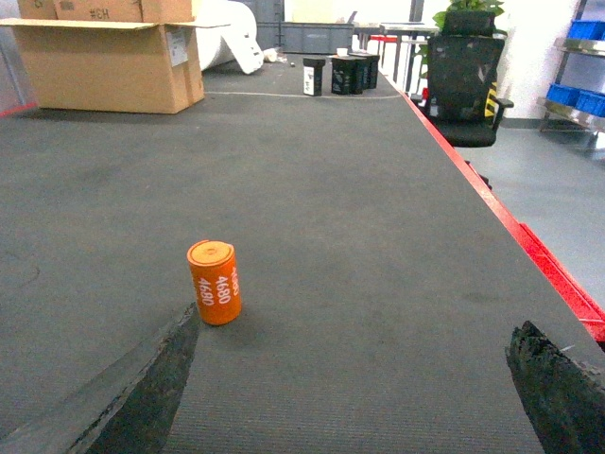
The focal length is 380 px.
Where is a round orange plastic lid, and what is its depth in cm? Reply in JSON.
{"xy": [206, 253], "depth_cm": 37.5}
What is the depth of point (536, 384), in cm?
8.8
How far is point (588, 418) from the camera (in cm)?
7.3
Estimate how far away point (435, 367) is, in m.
0.36
